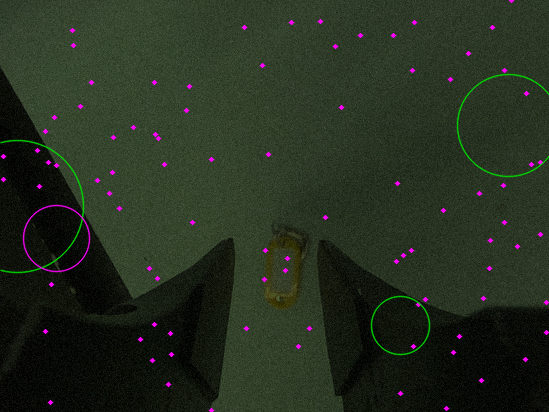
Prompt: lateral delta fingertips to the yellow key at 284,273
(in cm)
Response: right: 0.5

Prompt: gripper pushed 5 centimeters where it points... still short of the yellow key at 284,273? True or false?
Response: False.

